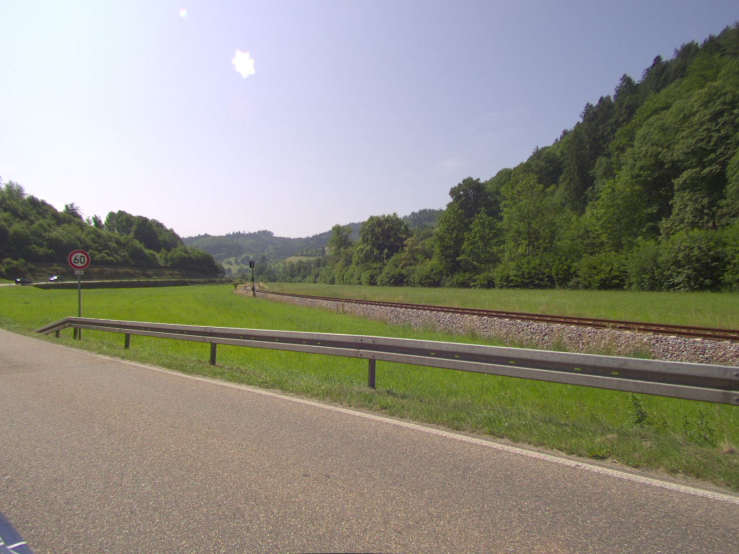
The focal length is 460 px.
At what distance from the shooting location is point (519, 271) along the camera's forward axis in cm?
6403

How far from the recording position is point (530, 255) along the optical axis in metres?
65.3

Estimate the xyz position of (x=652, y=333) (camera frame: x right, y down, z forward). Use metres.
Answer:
(8.07, 1.56, 13.64)

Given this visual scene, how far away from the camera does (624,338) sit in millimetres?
11965

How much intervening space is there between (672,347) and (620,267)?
4696cm

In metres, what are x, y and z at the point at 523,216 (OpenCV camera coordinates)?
(20.96, -8.12, 64.39)

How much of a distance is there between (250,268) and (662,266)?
152 ft

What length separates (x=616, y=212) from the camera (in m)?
55.9

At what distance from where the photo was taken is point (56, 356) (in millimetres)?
10163

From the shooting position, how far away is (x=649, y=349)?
38.5ft

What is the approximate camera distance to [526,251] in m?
65.9

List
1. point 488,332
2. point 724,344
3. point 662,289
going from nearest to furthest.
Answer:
point 724,344 < point 488,332 < point 662,289

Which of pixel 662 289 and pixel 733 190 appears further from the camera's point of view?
pixel 733 190

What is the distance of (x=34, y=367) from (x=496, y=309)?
21.8 m

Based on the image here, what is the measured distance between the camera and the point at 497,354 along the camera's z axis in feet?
44.2

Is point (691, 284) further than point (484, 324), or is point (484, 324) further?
point (691, 284)

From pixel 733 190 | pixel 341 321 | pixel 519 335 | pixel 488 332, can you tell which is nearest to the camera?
pixel 519 335

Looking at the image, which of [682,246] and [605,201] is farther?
[605,201]

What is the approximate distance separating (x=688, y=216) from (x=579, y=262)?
3597cm

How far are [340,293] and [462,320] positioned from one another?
32119 millimetres

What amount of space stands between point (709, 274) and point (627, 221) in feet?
42.9

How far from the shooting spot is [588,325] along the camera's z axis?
618 inches

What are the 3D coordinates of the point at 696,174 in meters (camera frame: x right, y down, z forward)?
(54.31, -16.57, 79.72)
